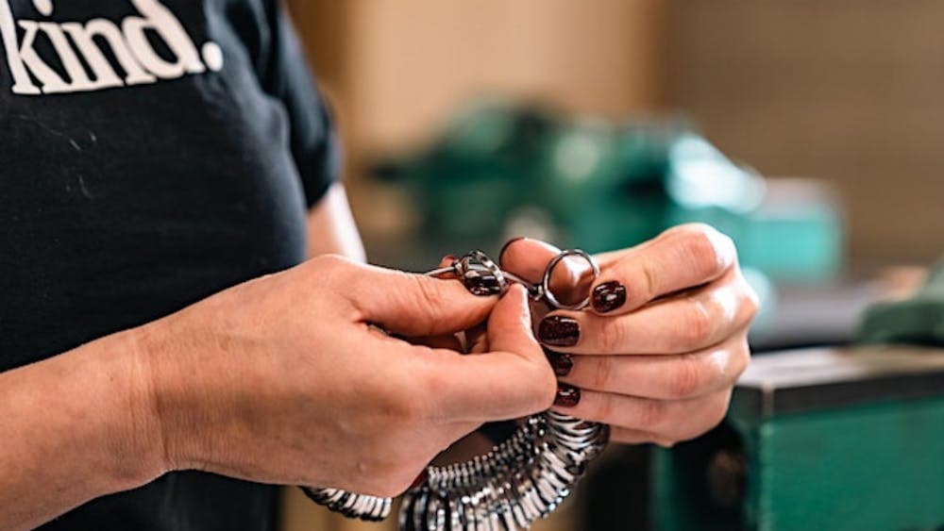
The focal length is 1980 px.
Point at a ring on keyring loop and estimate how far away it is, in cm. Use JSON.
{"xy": [551, 271], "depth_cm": 66.8}
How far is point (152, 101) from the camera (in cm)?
72.3
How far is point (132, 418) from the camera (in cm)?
61.1
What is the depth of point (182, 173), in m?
0.725
